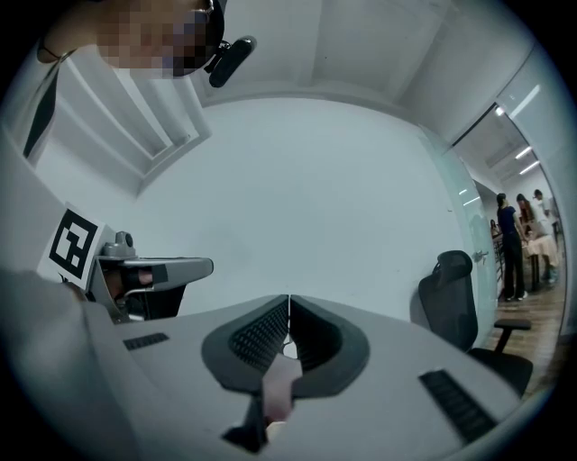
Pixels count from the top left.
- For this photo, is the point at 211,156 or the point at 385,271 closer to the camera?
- For the point at 211,156 versus the point at 385,271, closer to the camera is the point at 385,271.
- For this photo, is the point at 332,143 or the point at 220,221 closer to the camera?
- For the point at 332,143 versus the point at 220,221, closer to the camera is the point at 220,221.
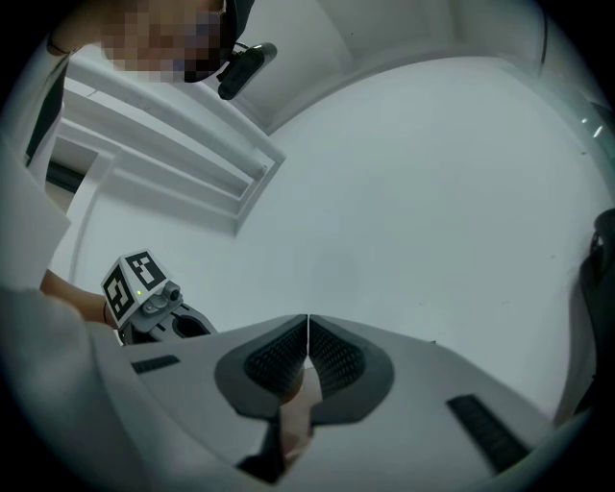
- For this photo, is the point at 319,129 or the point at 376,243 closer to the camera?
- For the point at 319,129 versus the point at 376,243, closer to the camera is the point at 376,243.
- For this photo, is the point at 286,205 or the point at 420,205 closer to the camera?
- For the point at 286,205 versus the point at 420,205, closer to the camera is the point at 420,205.
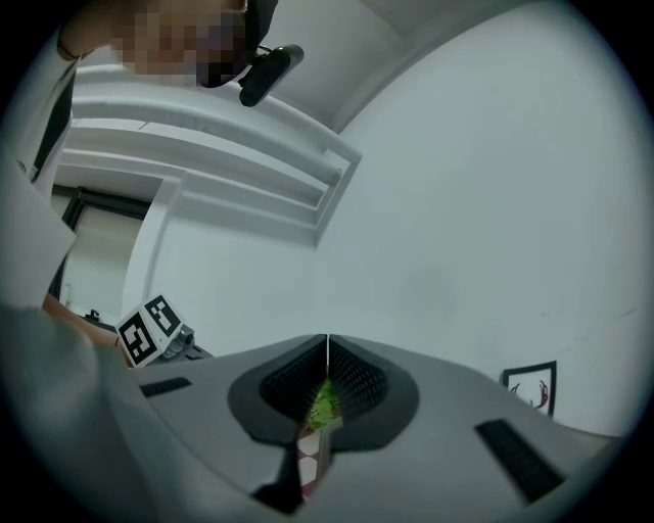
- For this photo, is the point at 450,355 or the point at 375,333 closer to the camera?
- For the point at 450,355 versus the point at 375,333, closer to the camera is the point at 450,355.
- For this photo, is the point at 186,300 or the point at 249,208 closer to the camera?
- For the point at 186,300 versus the point at 249,208, closer to the camera is the point at 186,300.
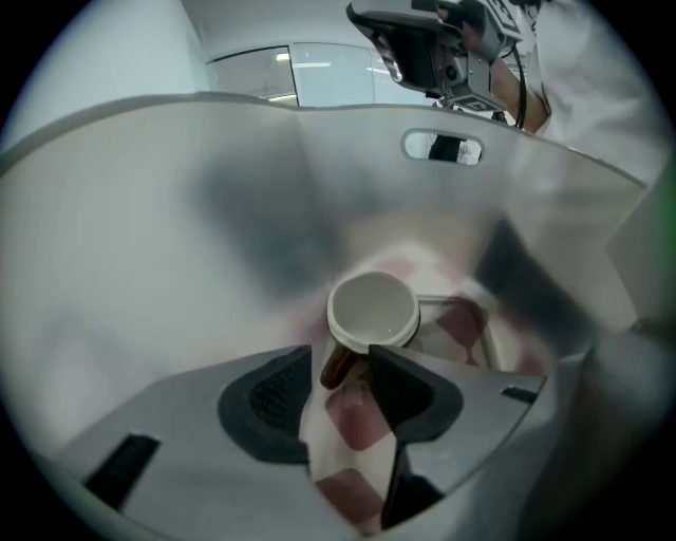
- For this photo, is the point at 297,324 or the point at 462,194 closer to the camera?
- For the point at 297,324 versus the point at 462,194, closer to the camera is the point at 462,194.
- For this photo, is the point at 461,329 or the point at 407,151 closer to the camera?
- For the point at 461,329 versus the point at 407,151, closer to the camera is the point at 407,151.
